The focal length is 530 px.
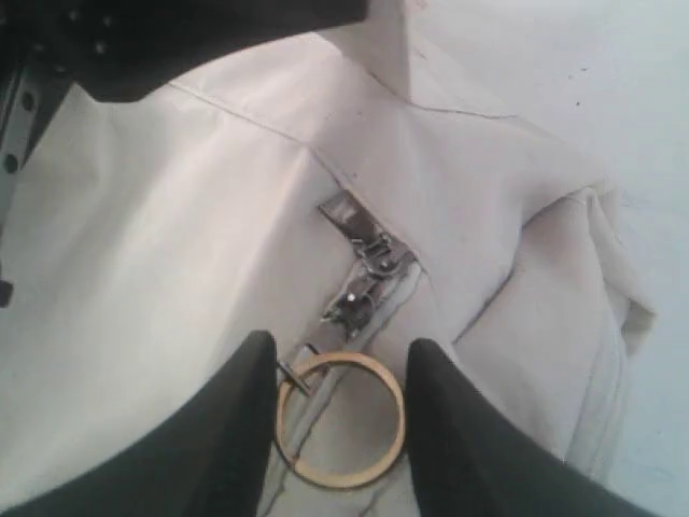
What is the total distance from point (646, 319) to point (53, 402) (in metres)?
0.32

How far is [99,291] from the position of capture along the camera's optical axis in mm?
297

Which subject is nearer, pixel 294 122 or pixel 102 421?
pixel 294 122

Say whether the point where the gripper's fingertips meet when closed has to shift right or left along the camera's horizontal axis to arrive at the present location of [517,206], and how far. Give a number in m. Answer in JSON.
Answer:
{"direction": "right", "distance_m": 0.067}

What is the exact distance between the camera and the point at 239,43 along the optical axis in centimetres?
13.5

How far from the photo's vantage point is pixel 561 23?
33.7cm

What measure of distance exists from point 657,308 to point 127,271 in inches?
11.60

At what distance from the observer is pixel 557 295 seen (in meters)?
0.19

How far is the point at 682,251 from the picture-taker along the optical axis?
29.9 centimetres

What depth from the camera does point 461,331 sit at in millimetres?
176

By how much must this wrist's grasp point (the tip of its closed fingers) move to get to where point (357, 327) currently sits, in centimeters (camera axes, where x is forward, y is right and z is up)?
(2.8, 0.5, 0.6)

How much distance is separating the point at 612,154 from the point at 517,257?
157 mm

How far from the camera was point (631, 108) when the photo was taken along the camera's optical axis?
0.32 metres

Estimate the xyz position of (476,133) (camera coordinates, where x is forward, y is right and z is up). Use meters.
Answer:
(0.189, 0.048, 0.037)

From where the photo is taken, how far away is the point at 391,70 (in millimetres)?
154

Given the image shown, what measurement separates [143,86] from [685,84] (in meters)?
0.31

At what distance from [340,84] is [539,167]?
0.300 ft

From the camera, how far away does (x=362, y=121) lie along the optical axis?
164 millimetres

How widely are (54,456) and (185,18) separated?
0.744 feet

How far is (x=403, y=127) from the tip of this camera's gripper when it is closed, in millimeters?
81

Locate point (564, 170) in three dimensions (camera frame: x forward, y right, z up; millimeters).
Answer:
(222, 92, 28)

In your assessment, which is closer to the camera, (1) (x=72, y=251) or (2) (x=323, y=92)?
(2) (x=323, y=92)

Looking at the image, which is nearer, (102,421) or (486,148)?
(486,148)

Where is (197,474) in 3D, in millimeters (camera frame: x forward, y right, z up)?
(64, -17, -28)

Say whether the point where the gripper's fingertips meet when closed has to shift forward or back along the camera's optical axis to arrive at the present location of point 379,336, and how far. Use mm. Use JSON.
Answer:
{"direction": "forward", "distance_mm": 28}
